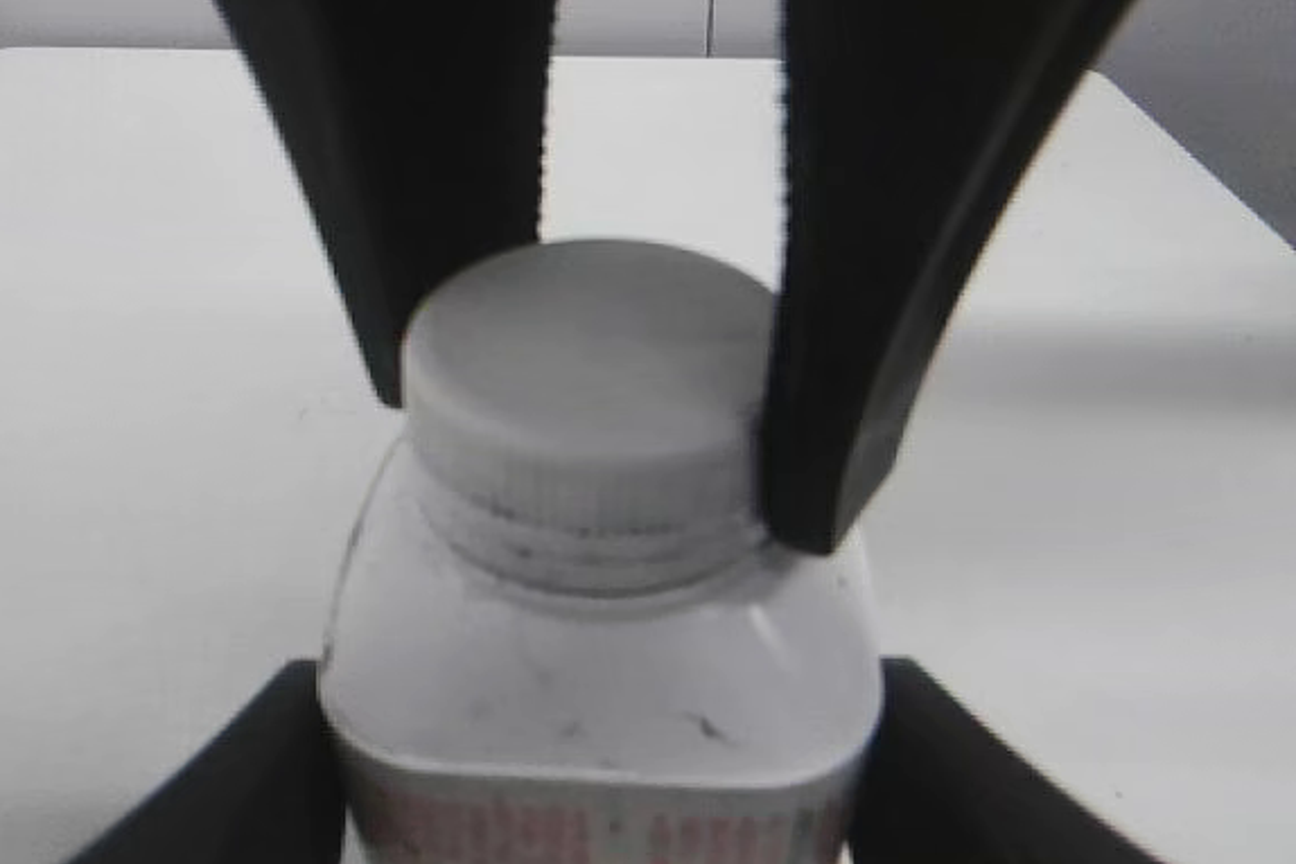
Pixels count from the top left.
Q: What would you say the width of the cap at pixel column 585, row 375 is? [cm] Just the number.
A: 2.9
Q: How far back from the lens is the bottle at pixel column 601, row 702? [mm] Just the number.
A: 96
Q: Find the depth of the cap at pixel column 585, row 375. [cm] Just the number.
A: 9.3
